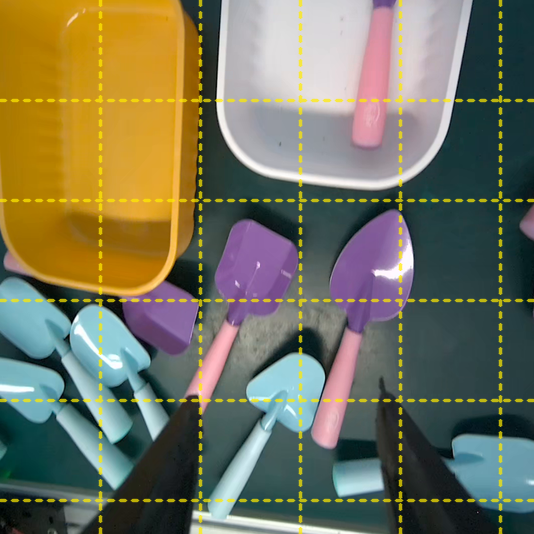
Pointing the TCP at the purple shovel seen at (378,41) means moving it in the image up.
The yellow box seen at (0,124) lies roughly 32.2 cm from the fingertips.
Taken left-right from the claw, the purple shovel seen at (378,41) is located 7.3 cm right.
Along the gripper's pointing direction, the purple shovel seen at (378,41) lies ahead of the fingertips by 23.4 cm.
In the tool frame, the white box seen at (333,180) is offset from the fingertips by 3.6 cm right, 0.7 cm up and 17.4 cm forward.
